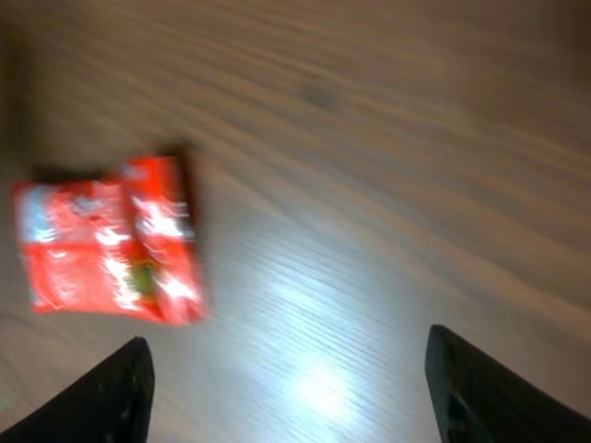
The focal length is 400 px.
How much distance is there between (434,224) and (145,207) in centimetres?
17.2

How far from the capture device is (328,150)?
0.750 ft

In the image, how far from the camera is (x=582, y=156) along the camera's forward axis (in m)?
0.188

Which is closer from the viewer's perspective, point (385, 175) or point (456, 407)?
point (456, 407)

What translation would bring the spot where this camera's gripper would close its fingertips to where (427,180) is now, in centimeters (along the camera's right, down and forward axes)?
(7.3, -5.6, 11.7)

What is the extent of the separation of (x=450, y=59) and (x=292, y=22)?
0.291ft

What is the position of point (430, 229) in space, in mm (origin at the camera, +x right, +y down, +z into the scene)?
(71, 4, 215)

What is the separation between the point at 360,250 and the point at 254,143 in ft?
0.296

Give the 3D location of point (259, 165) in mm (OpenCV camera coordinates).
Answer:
(-22, -34, 245)

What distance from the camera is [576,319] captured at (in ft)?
0.645

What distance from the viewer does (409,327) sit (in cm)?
22.6

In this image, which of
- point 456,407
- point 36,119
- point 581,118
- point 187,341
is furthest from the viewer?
point 36,119

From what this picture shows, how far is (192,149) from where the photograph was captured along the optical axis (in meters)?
0.259

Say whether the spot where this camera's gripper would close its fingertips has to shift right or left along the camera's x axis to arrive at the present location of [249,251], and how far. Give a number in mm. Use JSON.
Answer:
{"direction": "left", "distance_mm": 26}

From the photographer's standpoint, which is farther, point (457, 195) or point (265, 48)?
point (265, 48)

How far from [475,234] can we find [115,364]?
0.184m

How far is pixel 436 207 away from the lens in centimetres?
21.3

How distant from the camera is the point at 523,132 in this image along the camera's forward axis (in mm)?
194

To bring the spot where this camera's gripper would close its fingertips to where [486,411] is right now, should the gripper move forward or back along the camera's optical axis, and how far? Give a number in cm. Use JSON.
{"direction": "back", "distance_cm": 2.6}

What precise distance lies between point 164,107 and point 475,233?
0.205 m

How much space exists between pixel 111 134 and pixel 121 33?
6.9 centimetres

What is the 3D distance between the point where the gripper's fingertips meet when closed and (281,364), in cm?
17.3

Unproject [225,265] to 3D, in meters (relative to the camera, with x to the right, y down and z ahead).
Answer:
(-0.046, 0.029, 0.262)

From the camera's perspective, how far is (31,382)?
1.161 ft

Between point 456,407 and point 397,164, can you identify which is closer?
point 456,407

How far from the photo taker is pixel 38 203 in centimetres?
27.5

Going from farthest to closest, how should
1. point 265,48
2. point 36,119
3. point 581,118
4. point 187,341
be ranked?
point 36,119 > point 187,341 > point 265,48 > point 581,118
